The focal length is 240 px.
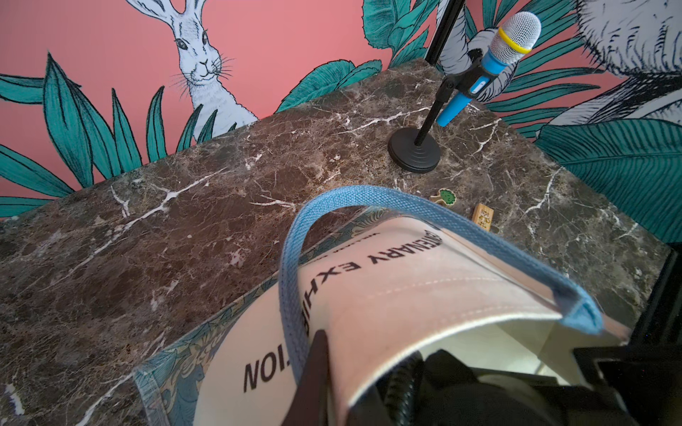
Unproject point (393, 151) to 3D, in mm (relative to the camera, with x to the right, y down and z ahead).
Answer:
(123, -108, 504)

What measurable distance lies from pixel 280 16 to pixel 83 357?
547 millimetres

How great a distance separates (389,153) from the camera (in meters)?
0.518

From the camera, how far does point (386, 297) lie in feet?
0.297

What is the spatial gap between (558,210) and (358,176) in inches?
16.84

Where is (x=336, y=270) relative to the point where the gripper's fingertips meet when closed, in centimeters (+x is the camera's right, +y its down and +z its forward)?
(0.0, -2.3, 1.5)

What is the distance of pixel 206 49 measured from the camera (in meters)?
0.382

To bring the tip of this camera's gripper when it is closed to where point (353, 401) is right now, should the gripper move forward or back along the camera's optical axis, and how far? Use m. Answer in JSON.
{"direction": "back", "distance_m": 0.031}

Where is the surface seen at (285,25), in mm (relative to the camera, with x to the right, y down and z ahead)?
(-89, -307, 433)

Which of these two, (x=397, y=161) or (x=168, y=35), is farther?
(x=397, y=161)

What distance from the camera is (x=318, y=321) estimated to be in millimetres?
94

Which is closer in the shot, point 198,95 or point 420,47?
point 198,95

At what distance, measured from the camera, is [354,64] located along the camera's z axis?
23.64 inches

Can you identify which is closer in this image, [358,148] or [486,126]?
[358,148]

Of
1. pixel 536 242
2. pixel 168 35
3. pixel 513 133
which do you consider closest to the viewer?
pixel 168 35

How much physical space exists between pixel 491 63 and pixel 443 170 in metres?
0.210

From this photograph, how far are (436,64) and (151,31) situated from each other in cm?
74.3

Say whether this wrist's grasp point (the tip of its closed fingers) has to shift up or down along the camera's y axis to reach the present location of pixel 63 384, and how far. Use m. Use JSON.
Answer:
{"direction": "down", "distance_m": 0.147}

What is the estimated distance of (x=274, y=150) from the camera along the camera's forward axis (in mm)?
490

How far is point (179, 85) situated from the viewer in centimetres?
39.3

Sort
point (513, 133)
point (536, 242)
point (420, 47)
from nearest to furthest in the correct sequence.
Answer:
point (536, 242) < point (513, 133) < point (420, 47)

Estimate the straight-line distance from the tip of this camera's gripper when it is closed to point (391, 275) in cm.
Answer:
3.4

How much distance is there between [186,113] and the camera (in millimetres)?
429

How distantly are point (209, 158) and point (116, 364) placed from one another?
319 millimetres

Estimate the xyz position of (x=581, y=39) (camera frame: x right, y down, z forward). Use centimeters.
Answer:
(51.8, -32.8, 50.1)

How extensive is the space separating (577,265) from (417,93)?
495 millimetres

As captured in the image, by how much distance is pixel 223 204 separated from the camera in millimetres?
418
